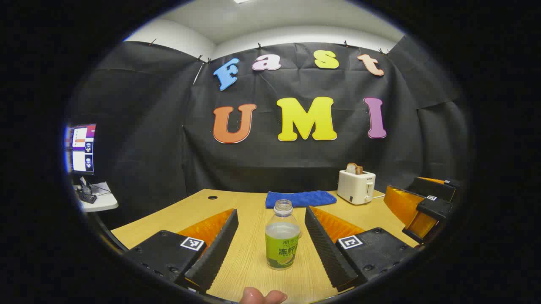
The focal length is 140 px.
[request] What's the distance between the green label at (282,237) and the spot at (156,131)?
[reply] Roughly 35.5 in.
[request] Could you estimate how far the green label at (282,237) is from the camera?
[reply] Roughly 6.0 in.
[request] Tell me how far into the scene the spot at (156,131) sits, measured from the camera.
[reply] Roughly 23.9 in.
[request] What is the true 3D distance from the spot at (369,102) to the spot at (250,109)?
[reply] Roughly 29.8 in.
